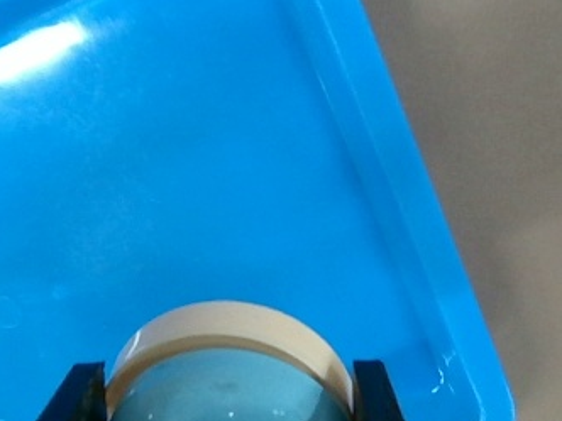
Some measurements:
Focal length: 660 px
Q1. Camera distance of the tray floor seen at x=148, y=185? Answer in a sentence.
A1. The tray floor seen at x=148, y=185 sits about 10.6 inches away.

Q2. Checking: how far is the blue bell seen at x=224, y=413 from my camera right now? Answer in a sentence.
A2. It's 5.4 inches away.

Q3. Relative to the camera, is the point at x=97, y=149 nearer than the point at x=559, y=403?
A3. Yes.

